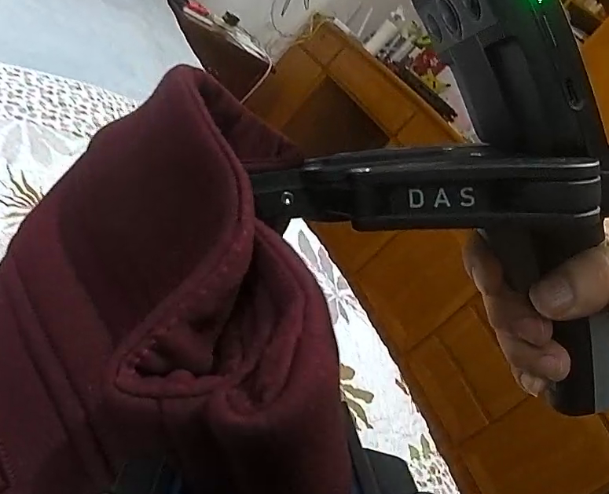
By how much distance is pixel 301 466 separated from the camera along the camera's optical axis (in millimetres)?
77

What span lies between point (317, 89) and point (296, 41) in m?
0.29

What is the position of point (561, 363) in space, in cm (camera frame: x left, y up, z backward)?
(-10.5, -4.4, -17.2)

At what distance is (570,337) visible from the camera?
17.2 centimetres

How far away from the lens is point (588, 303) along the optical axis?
0.509ft

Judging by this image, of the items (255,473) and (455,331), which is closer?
(255,473)

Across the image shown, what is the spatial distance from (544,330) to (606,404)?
42 millimetres

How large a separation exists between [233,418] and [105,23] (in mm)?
1138

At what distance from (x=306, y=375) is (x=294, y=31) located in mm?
2280

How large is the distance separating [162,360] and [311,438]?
0.03m

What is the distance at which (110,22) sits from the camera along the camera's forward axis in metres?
1.00

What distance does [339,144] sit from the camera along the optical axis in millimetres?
2193

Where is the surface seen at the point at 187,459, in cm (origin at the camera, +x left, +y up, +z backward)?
(2.2, -4.0, -8.4)

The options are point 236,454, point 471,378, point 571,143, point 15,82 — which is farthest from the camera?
point 471,378

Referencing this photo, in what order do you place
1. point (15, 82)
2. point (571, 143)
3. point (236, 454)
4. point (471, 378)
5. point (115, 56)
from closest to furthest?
point (236, 454)
point (571, 143)
point (15, 82)
point (115, 56)
point (471, 378)

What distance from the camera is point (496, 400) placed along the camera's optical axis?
1392mm

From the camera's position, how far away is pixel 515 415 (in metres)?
1.34

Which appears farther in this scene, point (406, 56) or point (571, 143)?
point (406, 56)

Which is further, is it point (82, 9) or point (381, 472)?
point (82, 9)

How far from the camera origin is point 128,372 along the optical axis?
0.293ft

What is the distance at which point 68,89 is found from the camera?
624 millimetres

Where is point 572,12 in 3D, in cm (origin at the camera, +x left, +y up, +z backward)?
(-120.7, 106.5, -174.3)

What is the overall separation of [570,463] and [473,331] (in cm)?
53.5
